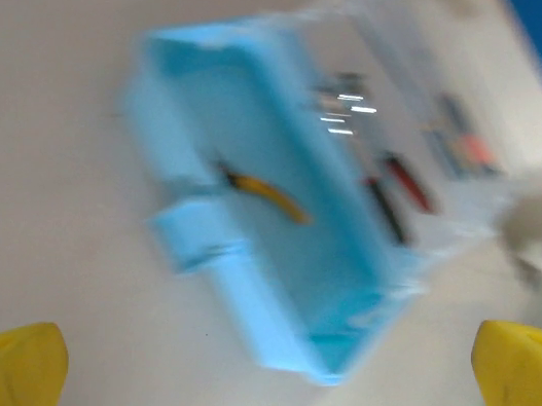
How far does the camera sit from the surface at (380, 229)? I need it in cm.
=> Roughly 32.2 cm from the viewpoint.
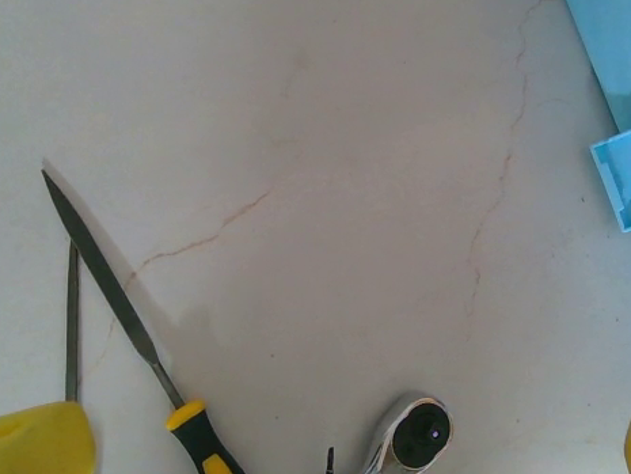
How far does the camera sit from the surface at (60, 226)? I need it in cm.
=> Roughly 22.9 cm from the viewpoint.
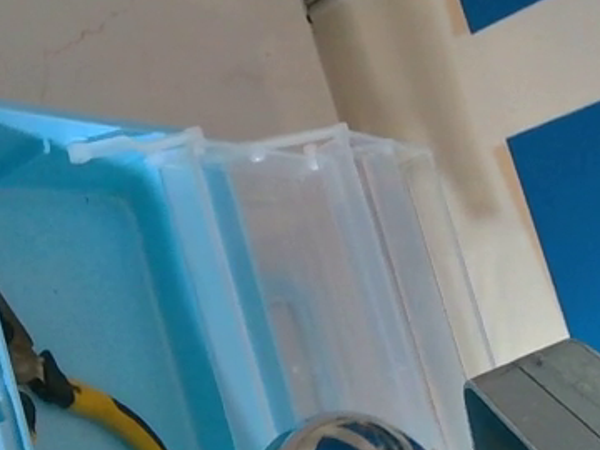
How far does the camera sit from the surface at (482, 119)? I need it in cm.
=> Roughly 66.8 cm from the viewpoint.
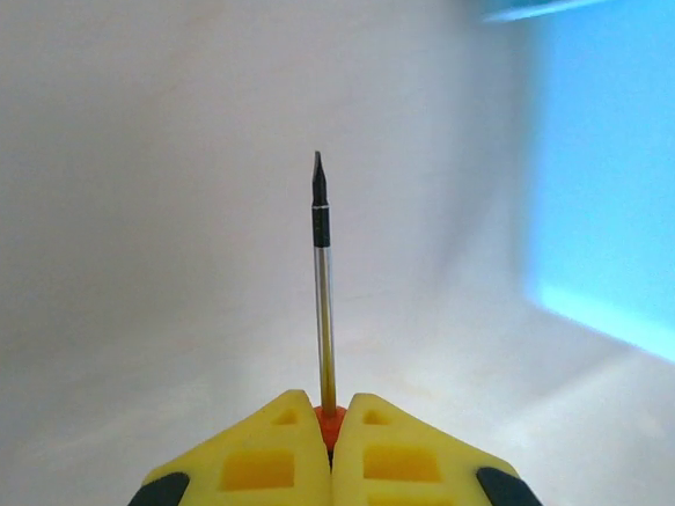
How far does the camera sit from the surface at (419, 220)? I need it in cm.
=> Roughly 14.6 cm from the viewpoint.
